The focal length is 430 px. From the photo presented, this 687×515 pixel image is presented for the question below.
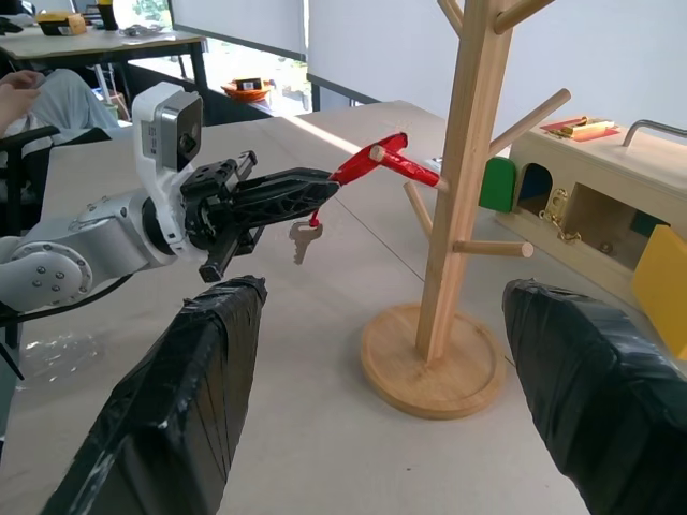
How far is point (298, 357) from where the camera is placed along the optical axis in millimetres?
379

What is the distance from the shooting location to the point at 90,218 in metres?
0.302

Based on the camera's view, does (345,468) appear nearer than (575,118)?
Yes

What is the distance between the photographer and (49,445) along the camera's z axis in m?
0.312

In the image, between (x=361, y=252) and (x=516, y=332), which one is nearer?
(x=516, y=332)

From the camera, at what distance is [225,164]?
1.001 ft

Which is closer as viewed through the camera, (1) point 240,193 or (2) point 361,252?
(1) point 240,193

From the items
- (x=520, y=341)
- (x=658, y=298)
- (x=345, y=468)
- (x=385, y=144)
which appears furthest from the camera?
(x=658, y=298)

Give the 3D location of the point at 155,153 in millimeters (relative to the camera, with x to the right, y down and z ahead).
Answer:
(-118, -66, 271)

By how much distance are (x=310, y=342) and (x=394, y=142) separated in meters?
0.215

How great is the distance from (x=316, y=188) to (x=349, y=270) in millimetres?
219

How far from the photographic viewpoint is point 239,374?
0.082 meters

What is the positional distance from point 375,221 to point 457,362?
0.911ft

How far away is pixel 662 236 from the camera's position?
380 millimetres

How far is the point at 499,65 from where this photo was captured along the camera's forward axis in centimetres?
22.8

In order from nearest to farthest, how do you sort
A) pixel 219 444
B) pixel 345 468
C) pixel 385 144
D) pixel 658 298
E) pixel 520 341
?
pixel 219 444, pixel 520 341, pixel 385 144, pixel 345 468, pixel 658 298

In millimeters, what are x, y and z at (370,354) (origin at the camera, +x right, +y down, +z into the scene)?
(29, 85, 367)

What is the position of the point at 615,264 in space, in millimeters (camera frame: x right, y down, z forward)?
(292, 8, 439)

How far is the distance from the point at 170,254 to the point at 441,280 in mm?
204

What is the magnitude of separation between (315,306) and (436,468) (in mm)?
194

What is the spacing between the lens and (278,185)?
0.289 meters

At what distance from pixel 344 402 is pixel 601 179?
34.2 cm

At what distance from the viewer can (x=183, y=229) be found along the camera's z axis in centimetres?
29.6
